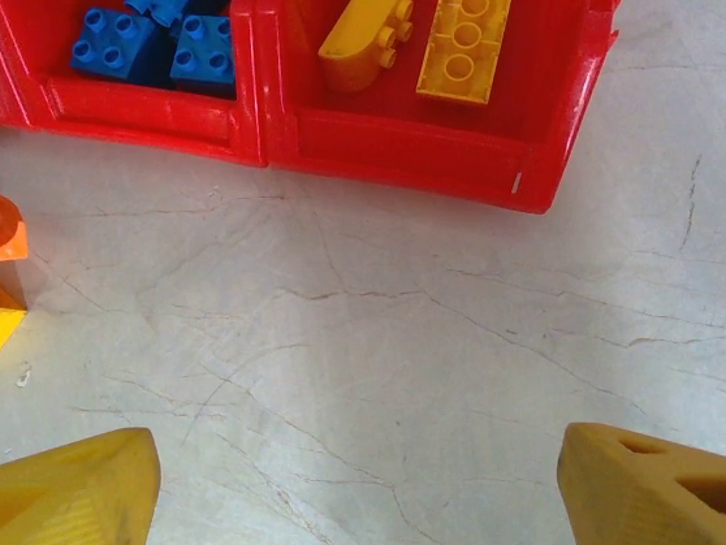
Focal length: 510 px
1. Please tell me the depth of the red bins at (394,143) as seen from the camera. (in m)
~0.204 m
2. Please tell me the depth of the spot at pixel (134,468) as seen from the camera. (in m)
~0.084 m
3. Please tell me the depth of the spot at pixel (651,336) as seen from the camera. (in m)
~0.220 m
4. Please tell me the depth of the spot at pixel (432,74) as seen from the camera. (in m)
~0.227 m
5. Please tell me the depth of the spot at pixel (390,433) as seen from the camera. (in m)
~0.227 m
